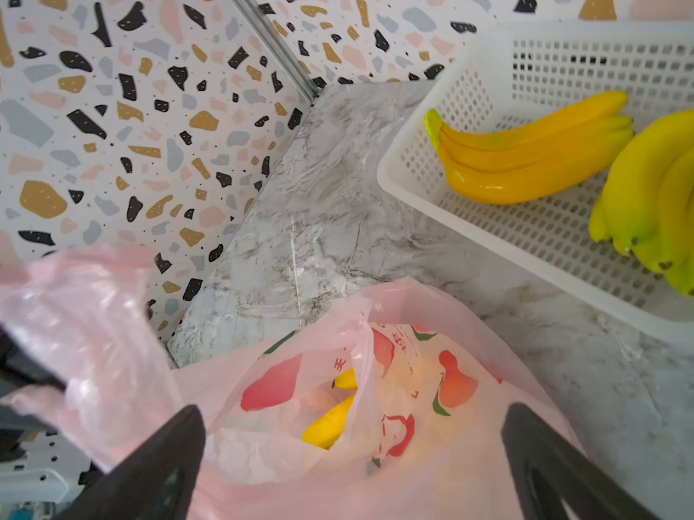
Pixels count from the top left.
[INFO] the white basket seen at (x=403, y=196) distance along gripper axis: 0.30 meters
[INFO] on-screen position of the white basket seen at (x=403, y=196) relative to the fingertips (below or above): above
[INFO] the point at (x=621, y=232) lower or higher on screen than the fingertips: higher
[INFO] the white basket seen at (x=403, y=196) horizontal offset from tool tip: right by 0.05 meters
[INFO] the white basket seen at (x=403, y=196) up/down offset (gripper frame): down by 0.03 meters
